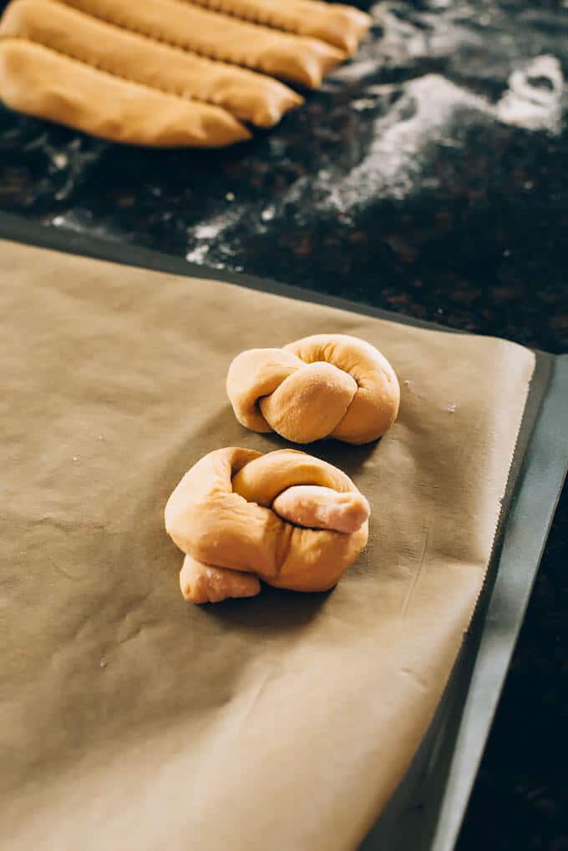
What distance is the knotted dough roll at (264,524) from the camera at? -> 511 mm
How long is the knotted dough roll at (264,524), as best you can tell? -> 85 mm
